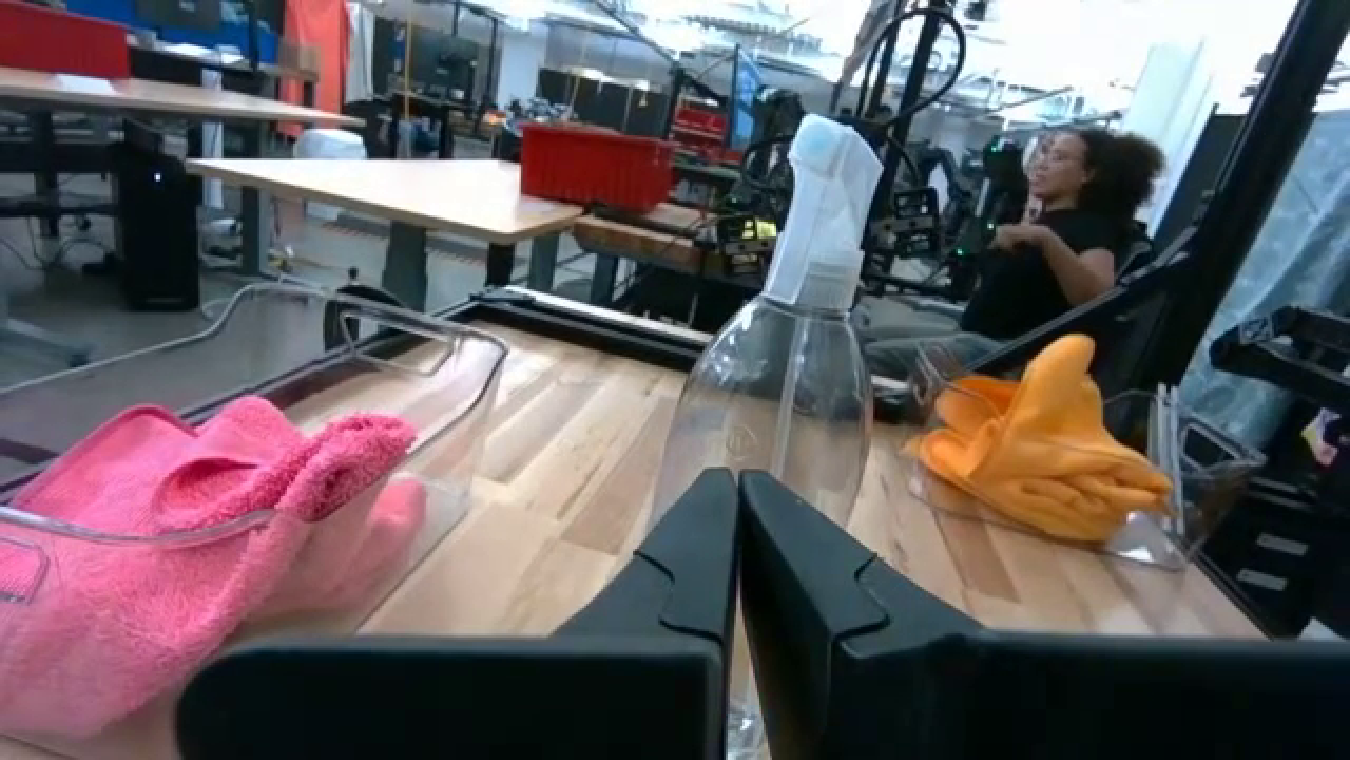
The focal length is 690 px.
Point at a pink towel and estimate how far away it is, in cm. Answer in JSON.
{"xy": [129, 613], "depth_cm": 23.5}
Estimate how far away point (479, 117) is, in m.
5.01
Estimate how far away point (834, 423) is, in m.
0.25
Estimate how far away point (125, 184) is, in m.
2.67
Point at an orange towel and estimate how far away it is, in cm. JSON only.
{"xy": [1024, 450], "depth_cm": 55.4}
